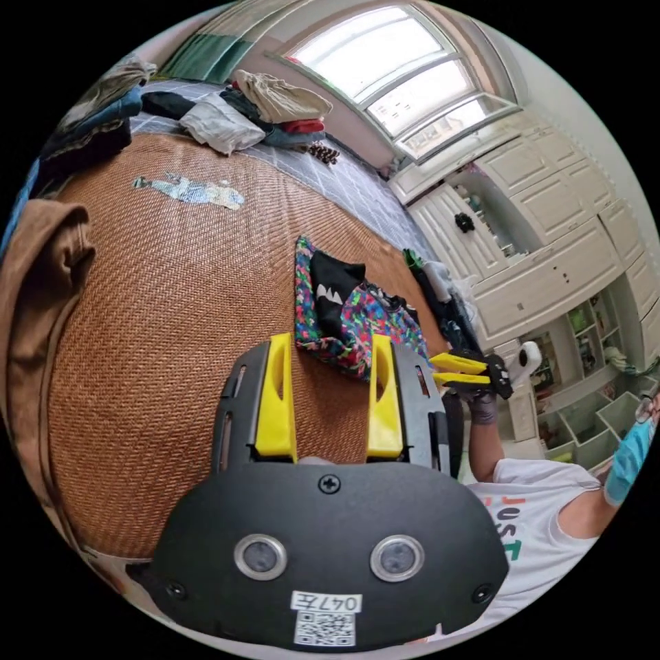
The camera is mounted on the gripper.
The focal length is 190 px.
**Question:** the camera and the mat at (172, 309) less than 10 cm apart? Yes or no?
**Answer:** no

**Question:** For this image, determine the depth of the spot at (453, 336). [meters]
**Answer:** Estimated at 1.244 m.

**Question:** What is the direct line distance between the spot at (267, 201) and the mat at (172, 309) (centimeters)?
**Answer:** Estimated: 42.7 cm.

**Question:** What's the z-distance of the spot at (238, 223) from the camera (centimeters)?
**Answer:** Depth: 36.0 cm.

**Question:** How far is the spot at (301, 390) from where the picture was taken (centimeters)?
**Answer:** Its depth is about 31.7 cm.

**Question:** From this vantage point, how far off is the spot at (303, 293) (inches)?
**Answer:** 15.8 in.

